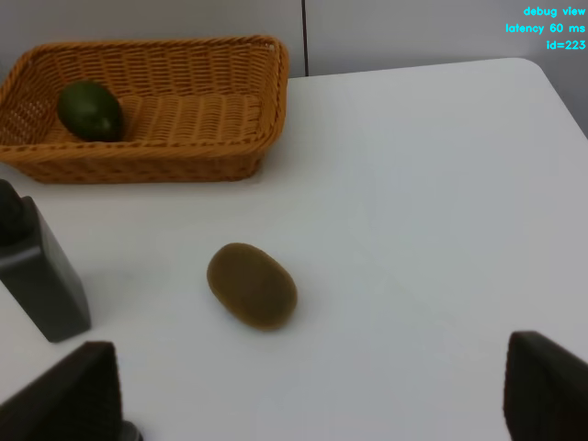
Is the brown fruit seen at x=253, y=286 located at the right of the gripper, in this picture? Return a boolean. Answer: False
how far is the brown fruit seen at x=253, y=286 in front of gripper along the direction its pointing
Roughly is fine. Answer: 28 centimetres
